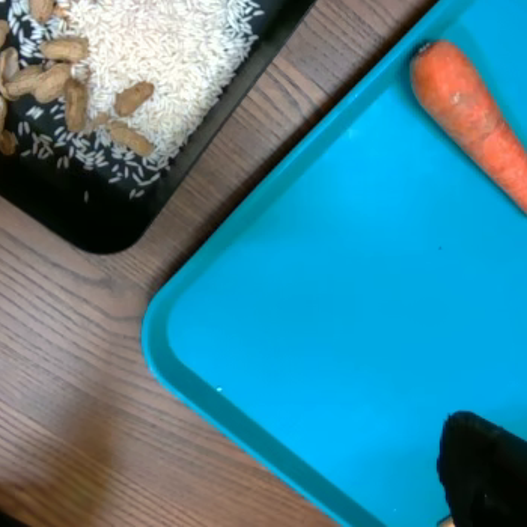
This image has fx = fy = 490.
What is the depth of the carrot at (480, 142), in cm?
24.5
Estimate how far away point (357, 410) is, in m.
0.330
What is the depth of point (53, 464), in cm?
34.6
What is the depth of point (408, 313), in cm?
30.6
